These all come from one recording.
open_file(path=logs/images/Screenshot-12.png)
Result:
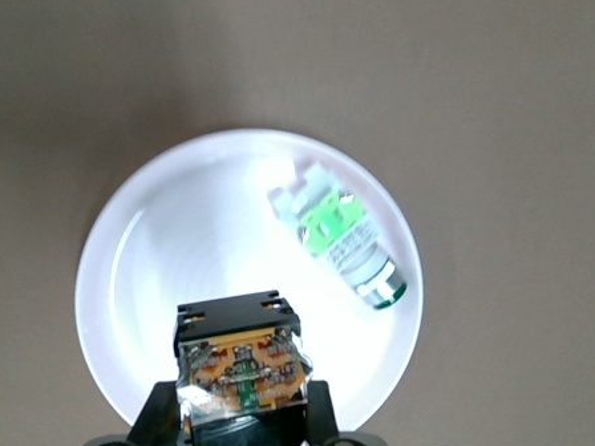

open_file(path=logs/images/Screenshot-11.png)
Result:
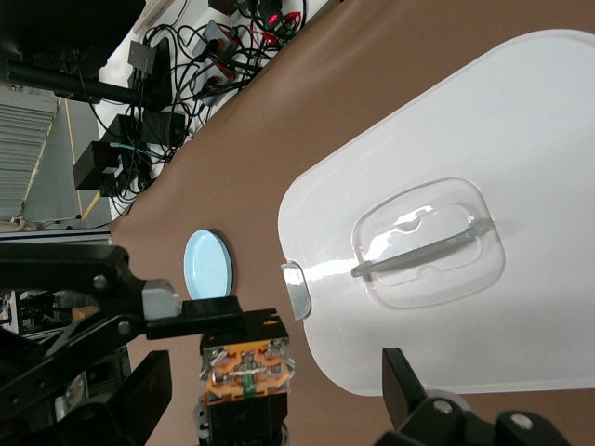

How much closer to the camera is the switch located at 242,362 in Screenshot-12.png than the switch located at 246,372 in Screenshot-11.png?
4.2 cm

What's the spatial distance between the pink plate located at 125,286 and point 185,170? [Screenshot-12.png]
7.0 cm

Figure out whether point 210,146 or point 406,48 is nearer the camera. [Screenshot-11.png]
point 406,48

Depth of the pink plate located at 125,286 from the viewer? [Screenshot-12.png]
27.1 cm

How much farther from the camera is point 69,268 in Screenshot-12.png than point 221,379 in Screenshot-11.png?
9.4 cm

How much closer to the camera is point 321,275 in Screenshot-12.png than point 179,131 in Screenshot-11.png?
61.6 cm

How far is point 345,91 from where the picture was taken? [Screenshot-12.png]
28.1 cm

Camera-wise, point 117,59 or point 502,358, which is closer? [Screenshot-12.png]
point 117,59

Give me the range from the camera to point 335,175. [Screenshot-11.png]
36.5 cm

